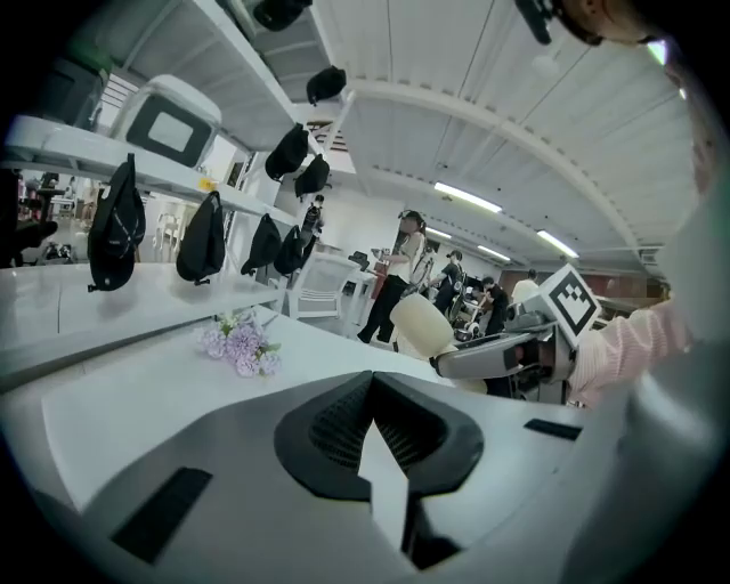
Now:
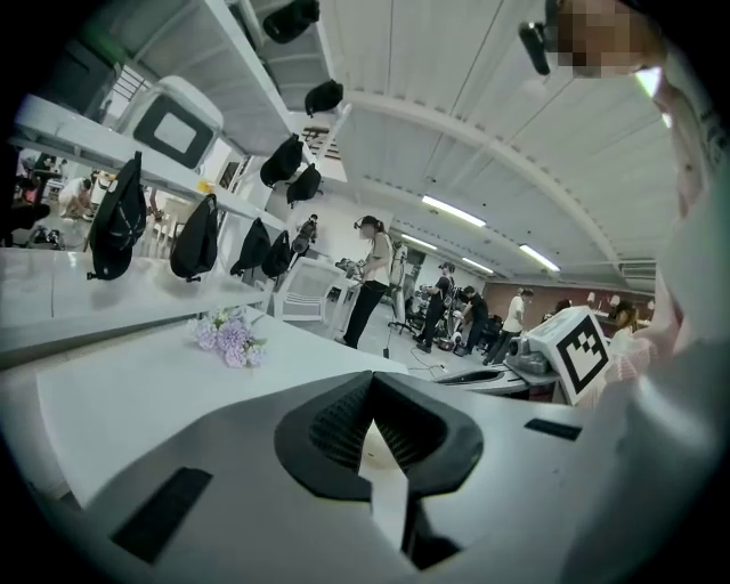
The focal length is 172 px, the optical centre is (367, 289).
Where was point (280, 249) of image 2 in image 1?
[291, 244]
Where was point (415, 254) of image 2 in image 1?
[429, 244]
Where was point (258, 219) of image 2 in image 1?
[266, 215]
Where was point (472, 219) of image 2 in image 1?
[487, 205]
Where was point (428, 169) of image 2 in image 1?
[439, 155]
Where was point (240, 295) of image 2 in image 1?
[253, 295]
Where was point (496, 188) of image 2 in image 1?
[511, 172]
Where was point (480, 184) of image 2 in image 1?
[494, 168]
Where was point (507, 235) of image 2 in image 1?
[523, 221]
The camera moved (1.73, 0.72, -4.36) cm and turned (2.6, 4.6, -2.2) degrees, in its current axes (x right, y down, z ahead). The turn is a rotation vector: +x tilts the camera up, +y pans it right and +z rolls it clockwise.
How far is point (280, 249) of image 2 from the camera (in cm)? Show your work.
Same point in image 1: (291, 244)
Lens distortion: too large to triangulate
Depth ≈ 88.2 cm
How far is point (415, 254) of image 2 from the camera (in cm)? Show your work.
Same point in image 1: (429, 244)
Lens distortion: small
Without the rotation = (429, 244) rotated by (-2.6, -4.6, 2.2) degrees = (415, 255)
Parallax in y = 255 - 254 = 1 px, too small to triangulate
Depth ≈ 447.5 cm
